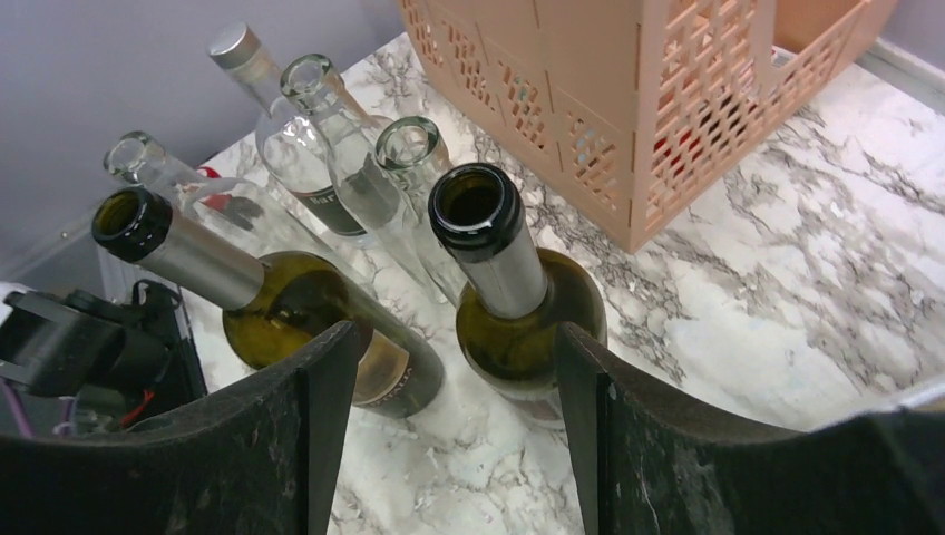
Scanning sideways across the image, starting from which edge, right or left, would the bottle near x=283, y=294 turn up later?
1: right
2: left
1
To tow the silver cap near x=234, y=45 toward the nearer side edge of the picture, do you pull it left?
1: yes
2: no
1
Should someone behind the camera, looking the same way, grab the silver cap near x=234, y=45 with their left or right hand if they want to reach across their body?
1: left
2: right
2
